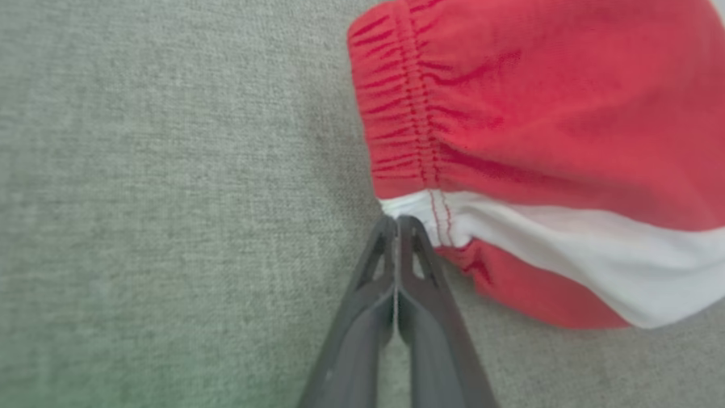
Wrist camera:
Question: The elastic waistband at column 404, row 95: more than 0.04 metres from the lens or not?
Answer: yes

Question: What distance is the spot at pixel column 643, row 225 from the camera at? Answer in m. Digits only.
Answer: 0.094

Question: What's the camera depth reading for the spot at pixel column 652, row 256? Answer in m. Digits only.
Answer: 0.094

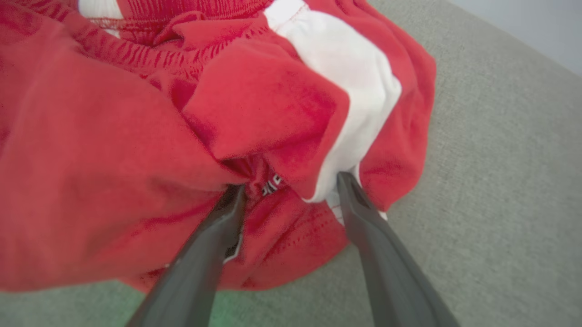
Question: The spot at pixel column 504, row 190: more than 0.2 metres from the lens or not?
Answer: no

Question: What distance is the spot at pixel column 475, row 83 from the camera at? Answer in m. Digits only.
Answer: 0.115

Question: What's the camera depth reading for the spot at pixel column 504, row 136? Answer in m. Digits only.
Answer: 0.104

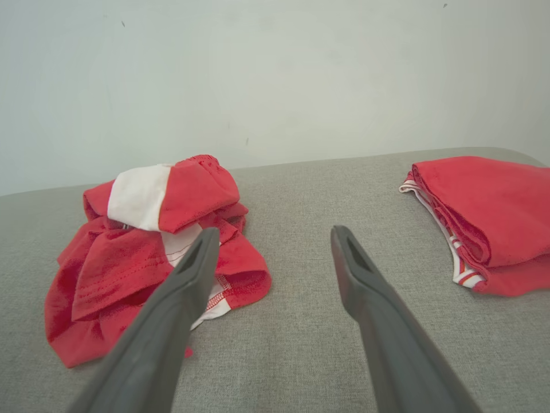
Question: The crumpled garment at column 108, row 269: more than 0.1 metres from the lens or not?
Answer: yes

Question: What distance is the white panel at column 138, row 194 from the camera at? Answer in m. Digits only.
Answer: 0.205

Question: What's the camera depth reading for the spot at pixel column 275, row 241? Answer in m. Digits only.
Answer: 0.276

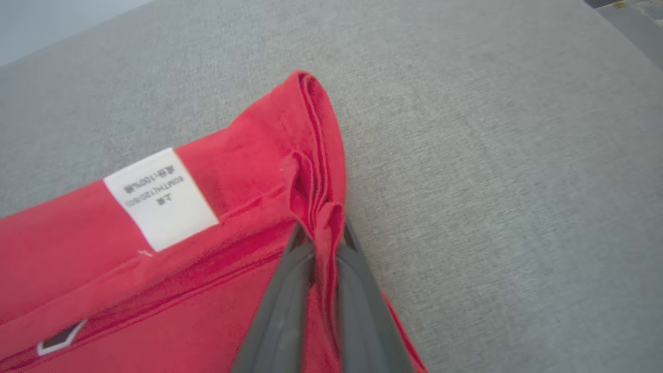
Question: The spot at pixel column 98, row 322: more than 0.07 metres from the lens or not?
Answer: yes

Question: What distance is the spot at pixel column 329, row 43 from the camera at? Answer in m. Digits only.
Answer: 0.174

Question: What's the camera depth reading for the spot at pixel column 245, row 110? Answer in m. Digits only.
Answer: 0.144

